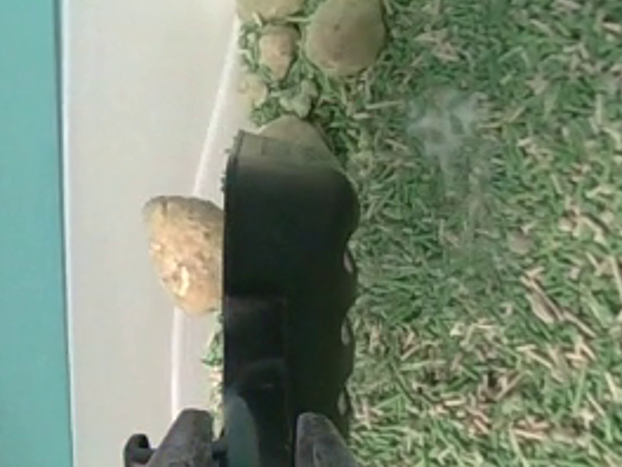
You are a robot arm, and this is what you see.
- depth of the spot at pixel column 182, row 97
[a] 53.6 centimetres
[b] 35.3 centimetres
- b
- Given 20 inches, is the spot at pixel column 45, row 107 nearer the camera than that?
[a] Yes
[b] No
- a
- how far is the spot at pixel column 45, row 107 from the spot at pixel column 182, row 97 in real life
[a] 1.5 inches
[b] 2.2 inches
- b
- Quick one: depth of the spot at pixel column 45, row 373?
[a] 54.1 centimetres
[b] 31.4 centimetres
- b
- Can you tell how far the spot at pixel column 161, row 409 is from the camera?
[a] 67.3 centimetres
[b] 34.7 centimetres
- b
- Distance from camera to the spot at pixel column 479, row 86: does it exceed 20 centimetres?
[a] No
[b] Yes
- b
